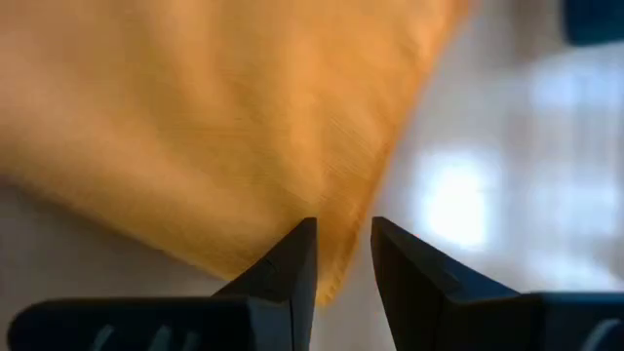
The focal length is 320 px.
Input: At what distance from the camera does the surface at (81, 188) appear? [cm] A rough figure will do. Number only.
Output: 8
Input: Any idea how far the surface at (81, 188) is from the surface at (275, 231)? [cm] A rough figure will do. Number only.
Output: 6
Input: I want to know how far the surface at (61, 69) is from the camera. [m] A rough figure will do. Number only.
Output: 0.08
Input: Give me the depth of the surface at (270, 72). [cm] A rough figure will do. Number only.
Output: 10
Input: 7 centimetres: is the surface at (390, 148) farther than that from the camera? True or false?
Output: True.
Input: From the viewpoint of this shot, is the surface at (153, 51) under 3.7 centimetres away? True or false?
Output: False.
